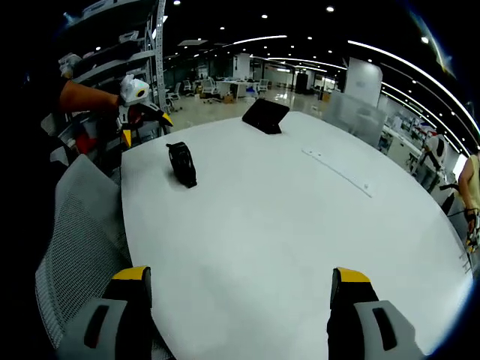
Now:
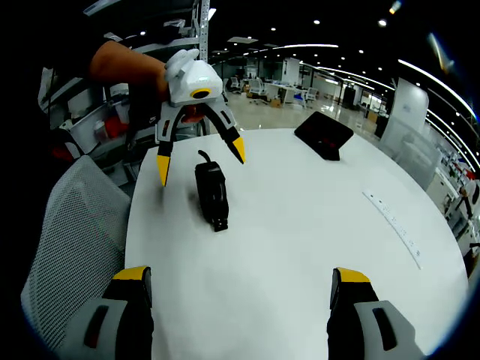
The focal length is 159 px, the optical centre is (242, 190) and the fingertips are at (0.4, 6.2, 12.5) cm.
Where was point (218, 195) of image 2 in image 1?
[187, 160]
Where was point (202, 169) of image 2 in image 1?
[175, 147]
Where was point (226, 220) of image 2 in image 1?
[195, 179]
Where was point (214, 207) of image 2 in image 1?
[185, 170]
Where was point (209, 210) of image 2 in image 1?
[182, 173]
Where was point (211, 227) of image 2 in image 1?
[185, 186]
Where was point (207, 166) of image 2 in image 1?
[175, 145]
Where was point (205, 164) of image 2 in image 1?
[174, 145]
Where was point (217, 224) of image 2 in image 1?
[189, 183]
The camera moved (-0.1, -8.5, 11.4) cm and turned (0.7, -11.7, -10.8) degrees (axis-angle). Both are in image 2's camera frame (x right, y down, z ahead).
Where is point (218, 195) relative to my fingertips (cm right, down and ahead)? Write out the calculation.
In image 1: (187, 160)
Lens distortion: small
Without the rotation = (187, 160) rotated by (-0.7, 11.7, 10.8) degrees = (227, 157)
Shift in y = 157 - 195 = -38 px
Pixels from centre = 157 - 190 = -33 px
Depth = (focal length * move down - pixels from centre * move ahead) / shift = (159 * (-8.5) - (-33) * 11.4) / (-38) = (-1351.5 - (-376.2)) / (-38) = -975.3 / (-38) = 25.7 cm
Right of the camera = (x - centre x) * depth / focal length = (218 - 242) * 25.7 / 159 = -3.9 cm
Down from the camera = (y - centre y) * depth / focal length = (195 - 190) * 25.7 / 159 = 0.8 cm
Offset = (right, down, depth) - fingertips = (-3.9, 0.8, 25.7) - (0.4, 6.2, 12.5) = (-4.3, -5.4, 13.2) cm
Between the fingers? no
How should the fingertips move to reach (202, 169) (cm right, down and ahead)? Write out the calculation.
In image 1: (175, 147)
Lens distortion: too large to triangulate
Depth: about 25.6 cm
Right of the camera: about -6.6 cm
Down from the camera: about -3.5 cm
Offset = (right, down, depth) - fingertips = (-6.6, -3.5, 25.6) - (0.4, 6.2, 12.5) = (-7.0, -9.7, 13.1) cm
Between the fingers? no
